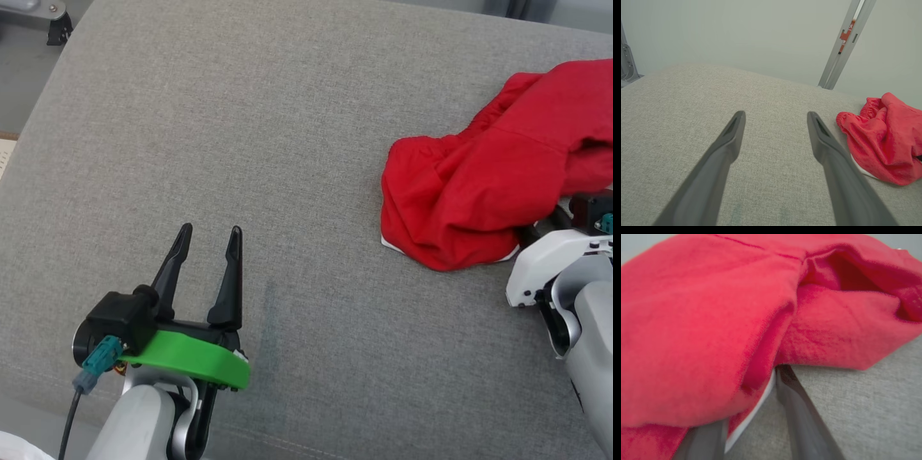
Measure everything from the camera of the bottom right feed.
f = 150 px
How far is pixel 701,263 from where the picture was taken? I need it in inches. Approx. 2.8 inches
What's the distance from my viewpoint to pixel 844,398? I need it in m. Approx. 0.090 meters
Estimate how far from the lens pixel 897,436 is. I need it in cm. Approx. 7.9 centimeters
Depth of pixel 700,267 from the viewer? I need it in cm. Approx. 7.2 centimeters
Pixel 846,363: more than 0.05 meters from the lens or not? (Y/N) Y
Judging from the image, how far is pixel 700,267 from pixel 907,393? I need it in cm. Approx. 12.9 centimeters
